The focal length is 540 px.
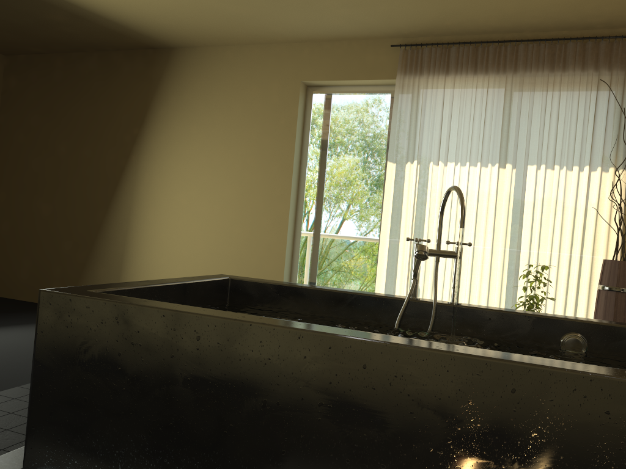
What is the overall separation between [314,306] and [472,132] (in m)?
2.52

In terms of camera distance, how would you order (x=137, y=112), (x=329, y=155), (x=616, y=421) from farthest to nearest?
(x=137, y=112) → (x=329, y=155) → (x=616, y=421)

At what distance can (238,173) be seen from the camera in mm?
4966

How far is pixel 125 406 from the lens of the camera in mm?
1460

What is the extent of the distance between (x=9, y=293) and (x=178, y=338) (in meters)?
5.34

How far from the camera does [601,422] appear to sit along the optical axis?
42.2 inches

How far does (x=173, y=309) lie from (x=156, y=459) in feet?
1.29

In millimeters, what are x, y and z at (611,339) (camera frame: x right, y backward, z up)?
(1063, -1930, -403)

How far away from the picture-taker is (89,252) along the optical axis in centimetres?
551

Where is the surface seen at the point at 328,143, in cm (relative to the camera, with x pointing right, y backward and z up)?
(14, -486, 75)

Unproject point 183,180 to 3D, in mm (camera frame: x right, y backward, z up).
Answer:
(-1238, -5164, 437)

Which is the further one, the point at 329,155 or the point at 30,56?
the point at 30,56

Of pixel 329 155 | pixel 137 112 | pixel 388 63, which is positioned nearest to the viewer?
pixel 388 63

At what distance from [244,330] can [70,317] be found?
0.55 m

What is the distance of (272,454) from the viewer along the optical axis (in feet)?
4.29

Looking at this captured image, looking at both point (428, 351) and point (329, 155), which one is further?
point (329, 155)

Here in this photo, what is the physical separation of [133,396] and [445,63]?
370cm

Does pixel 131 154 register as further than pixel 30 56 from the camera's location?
No

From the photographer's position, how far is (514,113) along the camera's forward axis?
4.14 metres

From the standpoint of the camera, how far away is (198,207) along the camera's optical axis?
5.09 meters

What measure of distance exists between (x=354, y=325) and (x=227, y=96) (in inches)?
137

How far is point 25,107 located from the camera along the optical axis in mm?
5888

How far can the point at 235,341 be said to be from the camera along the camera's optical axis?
1.35 metres
